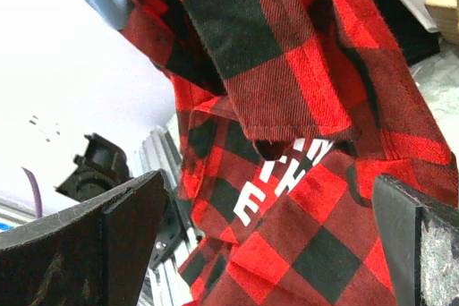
The side of the gripper that the shirt located at [293, 221] is on is the right.
Only counting the approach direction, the shirt located at [293, 221] is forward of the fingertip plane by 3.3cm.
